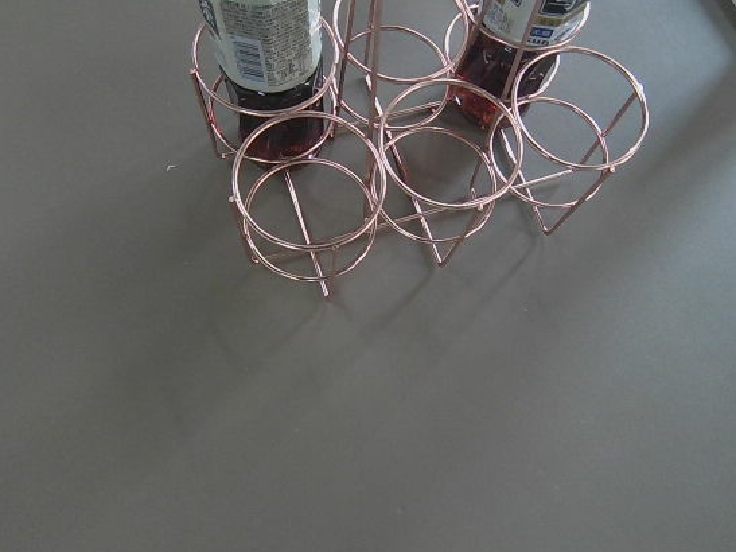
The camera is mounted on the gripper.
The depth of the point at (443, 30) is 53cm.
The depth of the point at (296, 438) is 42cm.
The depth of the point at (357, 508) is 41cm.
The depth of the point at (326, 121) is 46cm.
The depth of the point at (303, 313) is 45cm.
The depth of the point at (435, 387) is 44cm.
